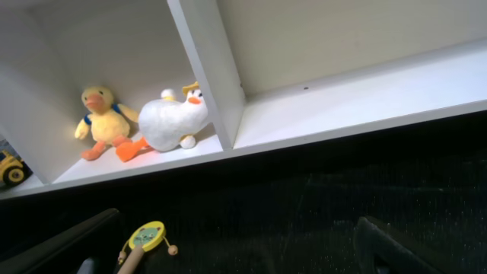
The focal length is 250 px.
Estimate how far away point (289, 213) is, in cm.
31.5
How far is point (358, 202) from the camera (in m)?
0.299
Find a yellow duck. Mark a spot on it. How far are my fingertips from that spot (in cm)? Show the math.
Where the fingertips would meet: at (242, 215), depth ≈ 9.9 cm
Yellow duck: at (110, 128), depth ≈ 44.5 cm
Forward = object depth − fingertip depth = 44.5 − 9.9 = 34.6 cm
Right of the fingertips ≈ -23.6 cm
Down from the fingertips ≈ -5.1 cm
Straight-line distance = √(forward² + right² + down²) = √(34.6² + (-23.6)² + (-5.1)²) = 42.2 cm
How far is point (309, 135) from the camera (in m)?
0.301
